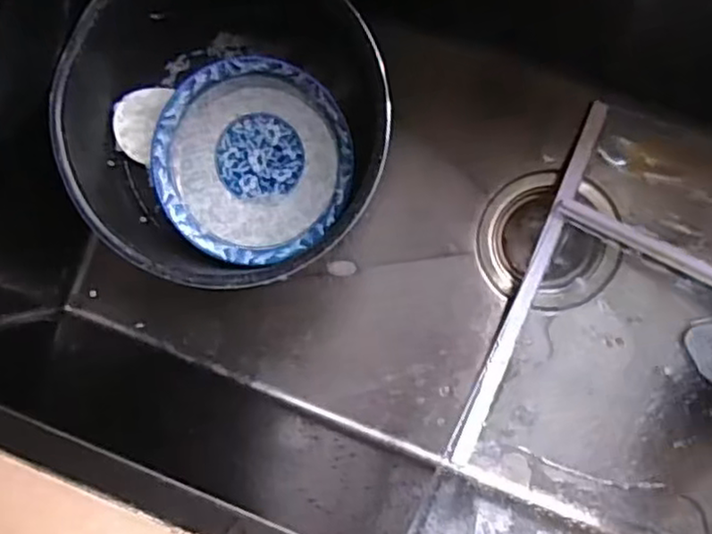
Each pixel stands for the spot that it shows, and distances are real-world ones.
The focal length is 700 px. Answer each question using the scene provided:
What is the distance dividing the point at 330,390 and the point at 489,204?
20.4cm

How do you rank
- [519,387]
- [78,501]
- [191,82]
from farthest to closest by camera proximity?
[519,387], [191,82], [78,501]

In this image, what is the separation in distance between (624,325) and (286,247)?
0.276 meters

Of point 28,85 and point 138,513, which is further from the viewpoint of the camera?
point 28,85

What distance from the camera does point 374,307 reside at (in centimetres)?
59.9

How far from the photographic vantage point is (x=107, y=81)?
554 millimetres

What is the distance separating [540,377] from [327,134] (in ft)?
0.848

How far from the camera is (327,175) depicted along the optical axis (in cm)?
55.3

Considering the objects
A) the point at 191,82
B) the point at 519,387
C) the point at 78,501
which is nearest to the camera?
the point at 78,501

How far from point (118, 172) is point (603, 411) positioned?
0.437m

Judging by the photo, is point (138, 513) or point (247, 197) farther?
point (247, 197)

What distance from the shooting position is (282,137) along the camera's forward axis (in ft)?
1.846

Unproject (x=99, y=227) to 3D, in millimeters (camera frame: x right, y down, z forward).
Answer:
(-177, -27, 477)

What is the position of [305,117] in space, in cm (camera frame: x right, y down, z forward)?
(-4.0, -11.7, 54.9)

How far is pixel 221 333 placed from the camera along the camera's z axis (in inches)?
24.12

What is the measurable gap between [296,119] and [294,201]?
0.065 metres

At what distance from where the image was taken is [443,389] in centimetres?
58.8

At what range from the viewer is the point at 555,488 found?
57.1cm

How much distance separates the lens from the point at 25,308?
1.834 feet

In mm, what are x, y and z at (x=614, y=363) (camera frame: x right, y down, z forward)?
(206, 77, 575)

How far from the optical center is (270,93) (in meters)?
0.545

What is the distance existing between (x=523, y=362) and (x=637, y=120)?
0.690 feet
